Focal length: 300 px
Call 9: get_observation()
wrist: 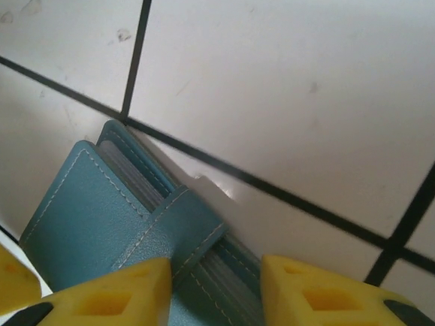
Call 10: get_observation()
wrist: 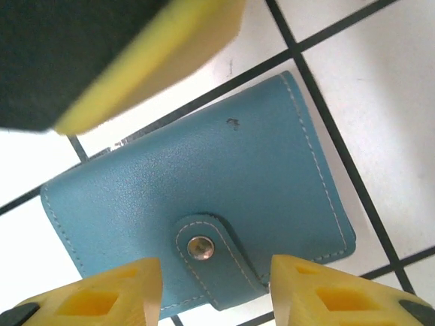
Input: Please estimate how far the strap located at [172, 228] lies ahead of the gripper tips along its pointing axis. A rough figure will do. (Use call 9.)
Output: 8 mm
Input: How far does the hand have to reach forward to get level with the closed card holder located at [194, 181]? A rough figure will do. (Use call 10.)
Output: 26 mm
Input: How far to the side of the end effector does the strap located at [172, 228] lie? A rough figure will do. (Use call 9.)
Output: 14 mm to the left
